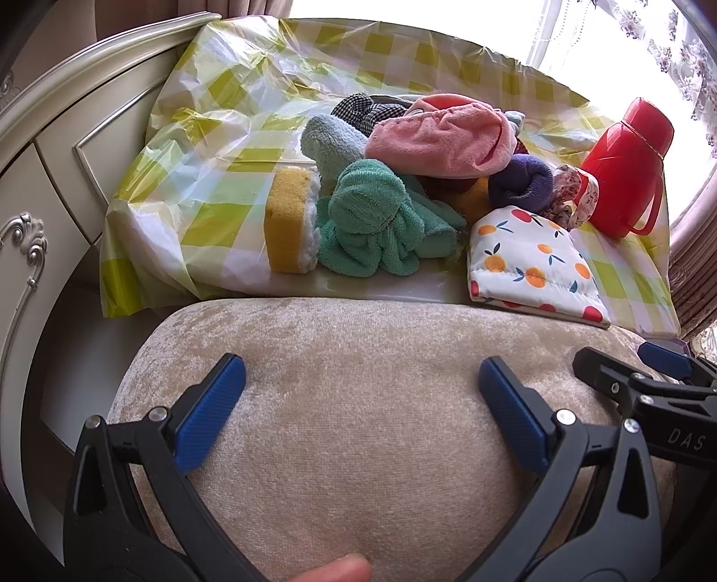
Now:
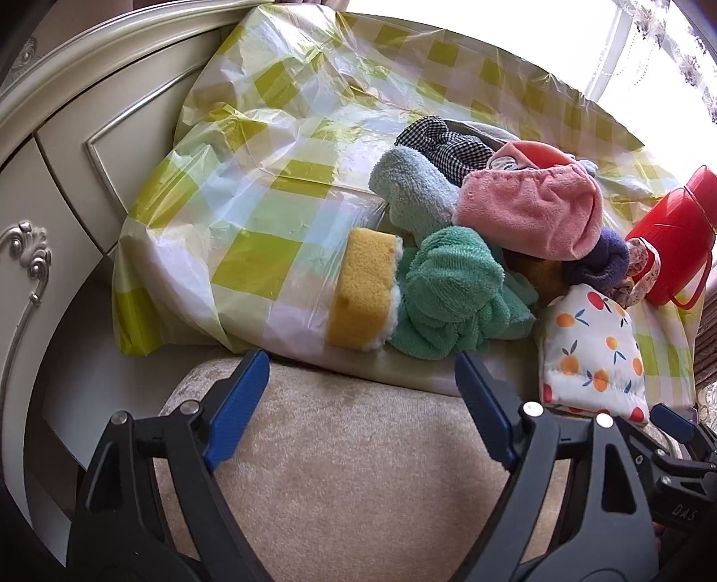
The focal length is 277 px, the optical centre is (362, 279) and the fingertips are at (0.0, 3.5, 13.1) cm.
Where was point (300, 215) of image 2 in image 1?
[250, 187]
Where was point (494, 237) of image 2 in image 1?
[399, 164]
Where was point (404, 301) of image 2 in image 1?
[332, 230]
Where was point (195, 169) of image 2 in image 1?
[164, 159]
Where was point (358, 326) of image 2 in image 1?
[285, 236]
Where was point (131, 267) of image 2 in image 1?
[115, 238]
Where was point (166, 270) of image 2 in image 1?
[144, 233]
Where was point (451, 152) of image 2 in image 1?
[373, 118]
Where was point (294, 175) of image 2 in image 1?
[246, 159]
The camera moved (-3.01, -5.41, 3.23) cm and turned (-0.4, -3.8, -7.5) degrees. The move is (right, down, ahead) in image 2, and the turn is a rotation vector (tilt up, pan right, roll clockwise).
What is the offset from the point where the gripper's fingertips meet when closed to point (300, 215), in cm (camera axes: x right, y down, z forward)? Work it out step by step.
Match in image 1: (250, 187)
Lens distortion: too large to triangulate
Depth by eye ≈ 22.8 cm
Right of the camera ≈ -5.3 cm
Down from the camera ≈ -5.5 cm
From the fingertips = (right, down, depth) - fingertips = (-5.3, -5.5, 22.8) - (0.0, 3.5, 13.1) = (-5.3, -9.0, 9.7) cm
Between the fingers? no
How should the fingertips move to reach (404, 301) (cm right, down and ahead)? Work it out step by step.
Match in image 1: (332, 230)
Lens distortion: small
Without the rotation = (332, 230) rotated by (0.4, 3.8, 7.5) degrees = (357, 226)
Disparity in y = 226 - 301 = -75 px
Pixels from centre = 226 - 279 = -53 px
Depth = (focal length × move down - pixels from centre × move ahead) / disparity = (277 × (-5.41) - (-53) × 3.23) / (-75) = (-1498.57 - (-171.19)) / (-75) = -1327.38 / (-75) = 17.7 cm
Right of the camera = (x - centre x) × depth / focal length = (404 - 362) × 17.7 / 277 = 2.7 cm
Down from the camera = (y - centre y) × depth / focal length = (301 - 279) × 17.7 / 277 = 1.4 cm
From the fingertips = (right, down, depth) - fingertips = (2.7, 1.4, 17.7) - (0.0, 3.5, 13.1) = (2.7, -2.1, 4.6) cm
Between the fingers? no
